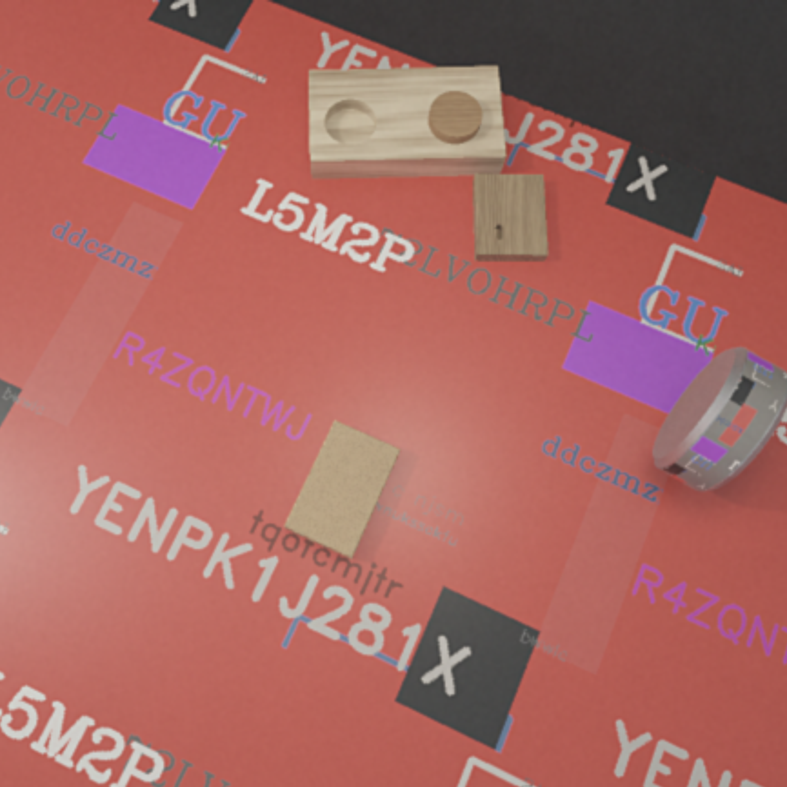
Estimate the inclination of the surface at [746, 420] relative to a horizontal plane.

18 degrees

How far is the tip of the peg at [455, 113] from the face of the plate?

8 millimeters

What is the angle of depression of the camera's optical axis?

72 degrees

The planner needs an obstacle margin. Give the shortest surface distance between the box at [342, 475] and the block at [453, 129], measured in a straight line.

182 millimeters

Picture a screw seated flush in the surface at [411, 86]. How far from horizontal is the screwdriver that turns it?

90 degrees

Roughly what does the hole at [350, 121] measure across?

37 millimeters

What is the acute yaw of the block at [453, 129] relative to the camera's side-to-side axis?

3 degrees

